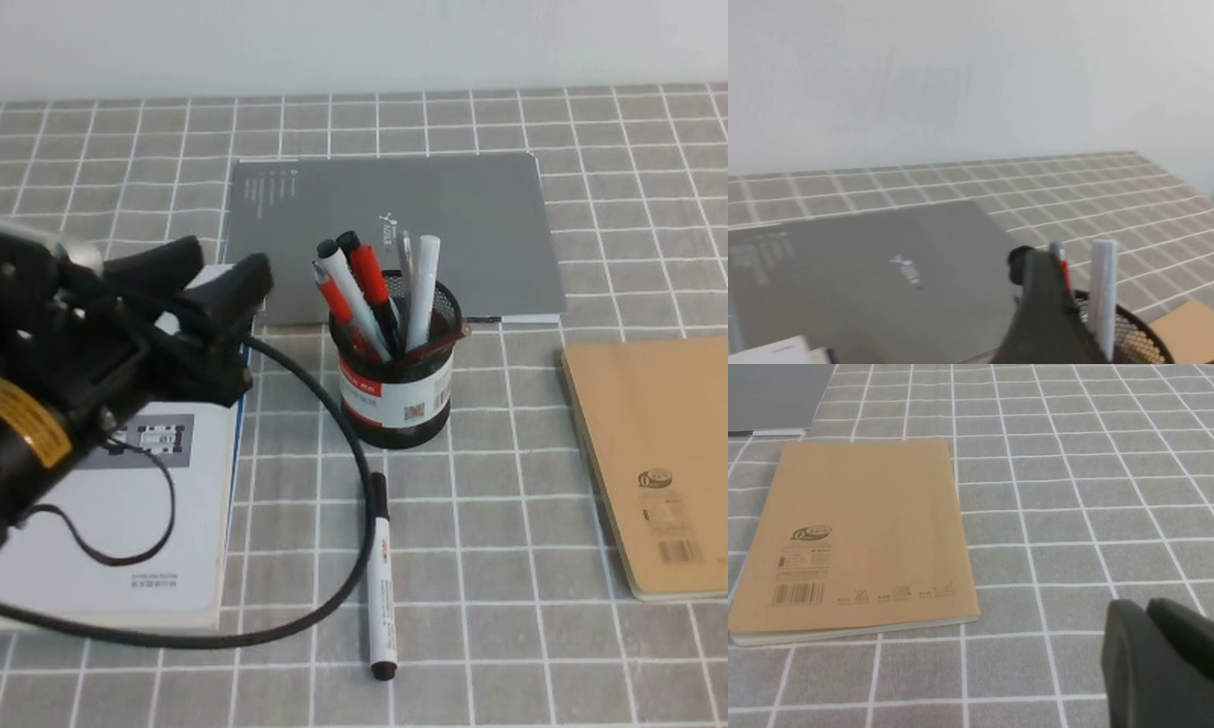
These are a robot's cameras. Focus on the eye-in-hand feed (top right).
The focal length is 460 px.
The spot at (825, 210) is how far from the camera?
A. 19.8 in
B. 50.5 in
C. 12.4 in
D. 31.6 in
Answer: A. 19.8 in
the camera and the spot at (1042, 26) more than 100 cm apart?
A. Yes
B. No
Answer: B. No
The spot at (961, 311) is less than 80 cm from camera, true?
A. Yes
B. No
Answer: A. Yes
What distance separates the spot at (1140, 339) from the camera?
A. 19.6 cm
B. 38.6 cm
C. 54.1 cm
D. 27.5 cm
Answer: D. 27.5 cm
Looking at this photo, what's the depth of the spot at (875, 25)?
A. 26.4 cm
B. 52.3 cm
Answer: B. 52.3 cm
